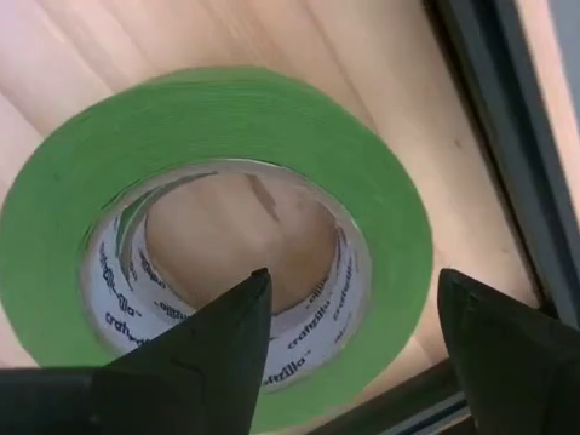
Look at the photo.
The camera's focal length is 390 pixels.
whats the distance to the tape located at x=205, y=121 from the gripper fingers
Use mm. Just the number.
59
